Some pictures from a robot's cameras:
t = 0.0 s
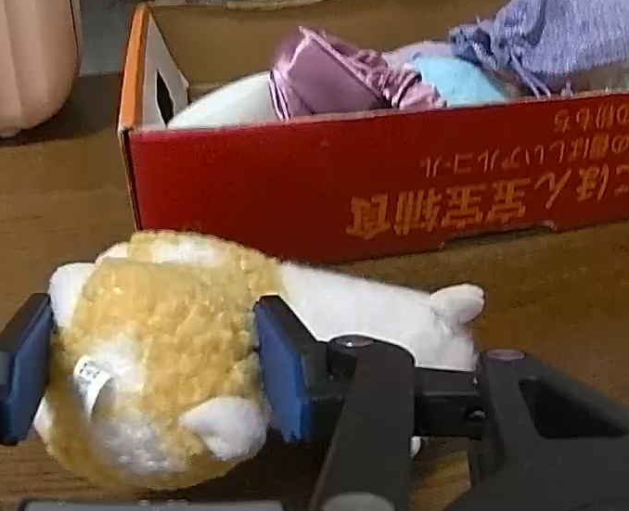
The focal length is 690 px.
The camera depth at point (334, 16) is 46.5cm.
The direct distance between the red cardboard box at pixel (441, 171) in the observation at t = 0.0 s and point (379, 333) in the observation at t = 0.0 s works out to 12.0cm.
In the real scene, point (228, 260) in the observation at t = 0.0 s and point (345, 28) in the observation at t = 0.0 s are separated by 35.7cm, point to point.
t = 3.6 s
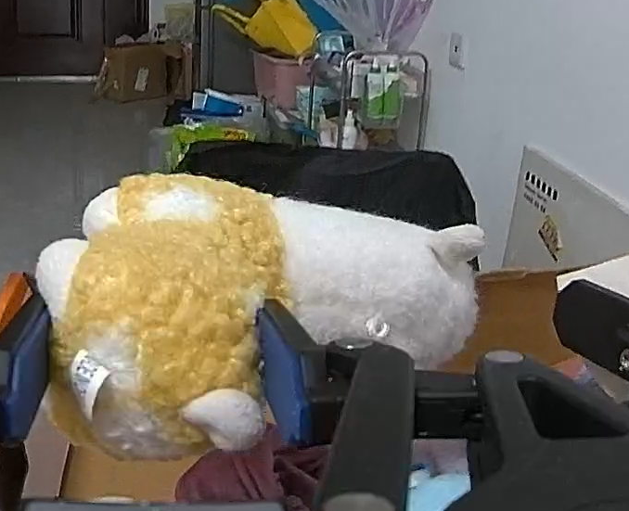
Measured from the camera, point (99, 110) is 365.1cm away.
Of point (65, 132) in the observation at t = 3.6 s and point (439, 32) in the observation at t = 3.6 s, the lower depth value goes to point (439, 32) in the observation at t = 3.6 s.
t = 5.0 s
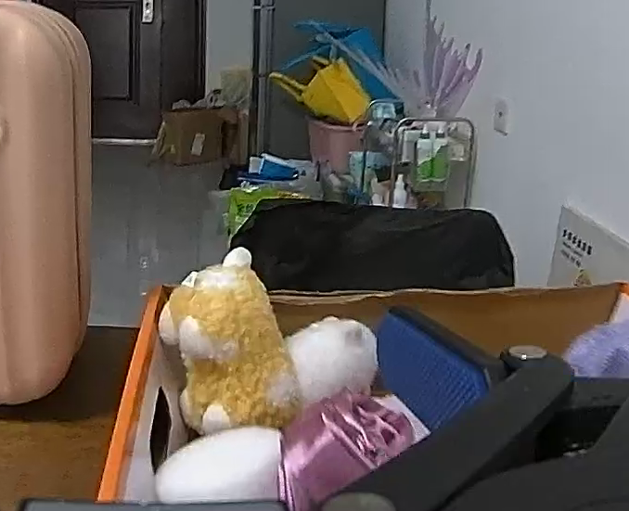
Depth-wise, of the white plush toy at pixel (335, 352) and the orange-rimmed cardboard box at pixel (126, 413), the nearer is the orange-rimmed cardboard box.
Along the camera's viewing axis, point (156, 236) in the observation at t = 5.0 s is 300.2cm out.
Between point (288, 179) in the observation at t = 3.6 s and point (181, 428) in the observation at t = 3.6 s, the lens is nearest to point (181, 428) in the observation at t = 3.6 s.
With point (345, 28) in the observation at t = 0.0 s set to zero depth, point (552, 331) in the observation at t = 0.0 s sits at -20.6cm.
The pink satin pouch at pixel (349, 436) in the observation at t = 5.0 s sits 25.9cm from the camera.
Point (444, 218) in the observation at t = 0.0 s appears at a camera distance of 30.2cm.
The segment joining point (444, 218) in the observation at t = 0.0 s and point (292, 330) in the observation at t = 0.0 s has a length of 18.7cm.
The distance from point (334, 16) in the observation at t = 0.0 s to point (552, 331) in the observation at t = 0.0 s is 29.1cm.
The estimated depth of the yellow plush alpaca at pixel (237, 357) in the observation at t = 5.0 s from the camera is 35.3cm.
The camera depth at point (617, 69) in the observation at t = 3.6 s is 110.5cm.
